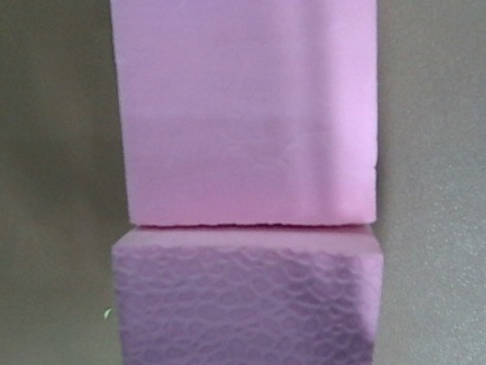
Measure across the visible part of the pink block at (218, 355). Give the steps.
Actual size ≈ 5.8 cm
Edges: (123, 355), (371, 355)
Size in the image = 371 − 123 = 248 px
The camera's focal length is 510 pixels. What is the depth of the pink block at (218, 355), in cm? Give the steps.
Depth = focal length × actual size ÷ size in the image = 510 × 5.8 ÷ 248 = 11.9 cm
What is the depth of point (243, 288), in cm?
11.5
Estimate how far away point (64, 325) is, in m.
0.193
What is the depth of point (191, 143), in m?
0.117
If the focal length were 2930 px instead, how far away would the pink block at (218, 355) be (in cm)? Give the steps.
Depth = focal length × actual size ÷ size in the image = 2930 × 5.8 ÷ 248 = 68.5 cm
